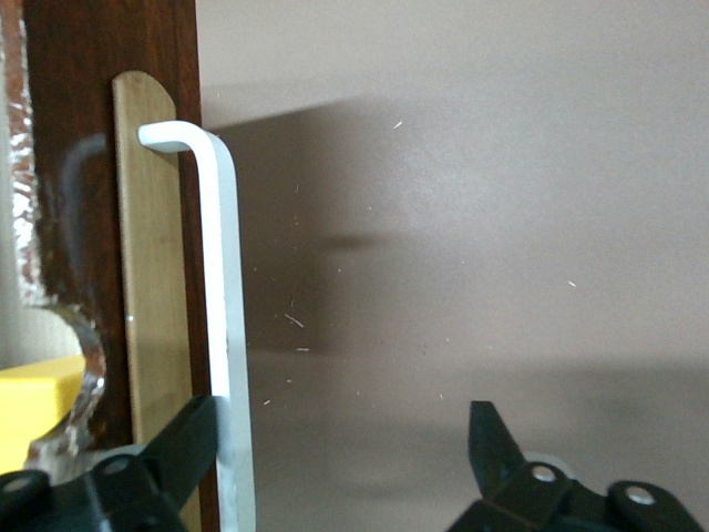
> Looking at this photo, is the spot at (423, 443) farther from the camera than the spot at (137, 115)?
Yes.
> Give me the range from the camera to the spot at (39, 358). Use mm. Digits only.
211
> Are the camera and the spot at (365, 235) separated by more than 170 mm?
Yes.
> Is it the spot at (603, 175) or the spot at (71, 166) that's closer to the camera?
spot at (71, 166)
> What is the depth value of the spot at (633, 408)? Use mm. Digits only.
234
